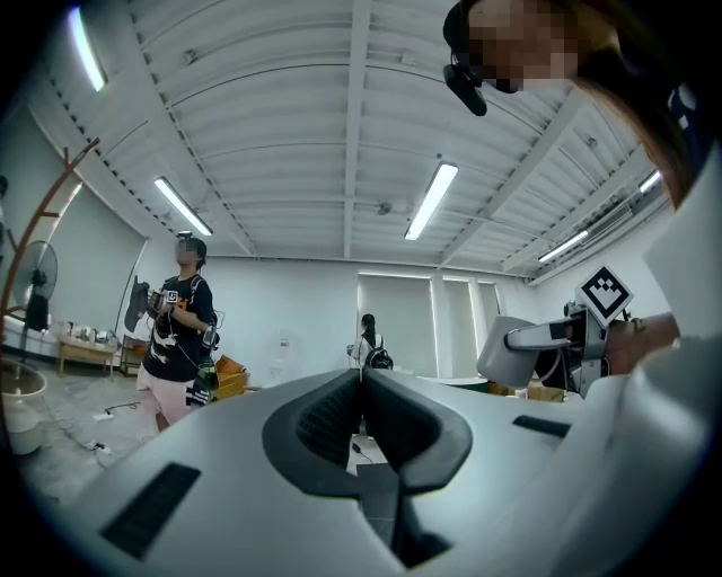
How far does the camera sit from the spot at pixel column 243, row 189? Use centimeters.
It's 202.6 centimeters away.
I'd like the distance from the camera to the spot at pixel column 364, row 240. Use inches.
I'd say 130.2 inches.
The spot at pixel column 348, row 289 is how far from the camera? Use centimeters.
Estimated at 359.6 centimeters.
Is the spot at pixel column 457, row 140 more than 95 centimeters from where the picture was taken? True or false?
True
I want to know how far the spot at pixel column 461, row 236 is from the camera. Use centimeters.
Looks like 290.6 centimeters.
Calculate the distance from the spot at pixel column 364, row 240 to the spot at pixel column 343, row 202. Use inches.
It's about 40.8 inches.
